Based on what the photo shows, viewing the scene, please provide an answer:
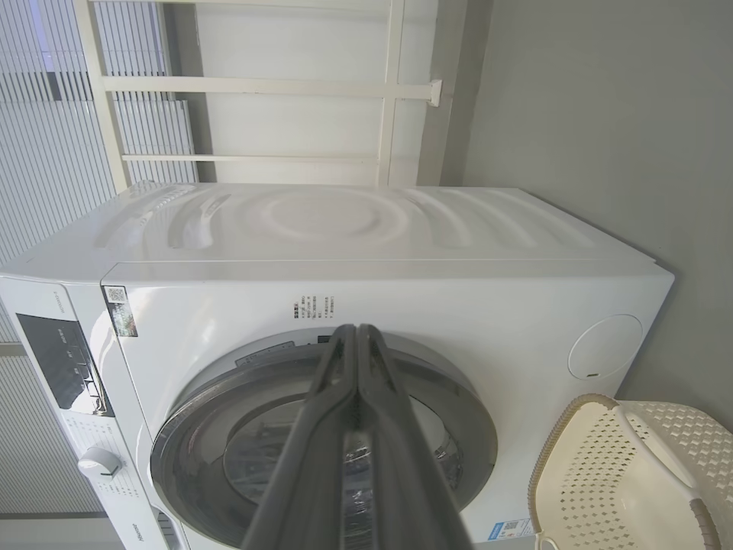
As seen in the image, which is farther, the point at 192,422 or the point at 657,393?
the point at 657,393

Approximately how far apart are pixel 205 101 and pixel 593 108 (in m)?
0.933

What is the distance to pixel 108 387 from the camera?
420mm

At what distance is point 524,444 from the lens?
1.777 feet

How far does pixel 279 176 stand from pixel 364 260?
80.2 cm

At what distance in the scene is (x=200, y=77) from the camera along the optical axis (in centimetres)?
93.5

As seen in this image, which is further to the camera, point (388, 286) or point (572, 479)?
point (572, 479)

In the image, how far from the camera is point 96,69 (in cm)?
85.1

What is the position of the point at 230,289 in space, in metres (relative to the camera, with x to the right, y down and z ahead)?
(-0.140, 0.016, 0.374)

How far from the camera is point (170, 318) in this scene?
1.252 ft

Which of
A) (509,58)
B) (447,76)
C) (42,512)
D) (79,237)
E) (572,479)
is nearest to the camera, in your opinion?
(79,237)

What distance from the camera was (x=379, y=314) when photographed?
40.5cm

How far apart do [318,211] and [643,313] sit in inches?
17.53

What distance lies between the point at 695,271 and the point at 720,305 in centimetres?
4.8

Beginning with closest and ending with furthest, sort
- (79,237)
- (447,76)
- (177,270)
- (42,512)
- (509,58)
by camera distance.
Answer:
(177,270)
(79,237)
(509,58)
(447,76)
(42,512)

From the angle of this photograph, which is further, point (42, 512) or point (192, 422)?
point (42, 512)

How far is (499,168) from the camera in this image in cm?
90.2

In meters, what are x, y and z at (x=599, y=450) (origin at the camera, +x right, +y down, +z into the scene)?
(0.306, 0.231, 0.503)

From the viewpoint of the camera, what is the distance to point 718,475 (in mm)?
332

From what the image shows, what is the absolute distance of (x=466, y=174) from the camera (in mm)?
1084

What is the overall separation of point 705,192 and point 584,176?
20.6cm

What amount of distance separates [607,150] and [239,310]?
22.94 inches

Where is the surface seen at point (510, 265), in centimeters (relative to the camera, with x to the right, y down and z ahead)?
(16.4, -1.1, 44.2)
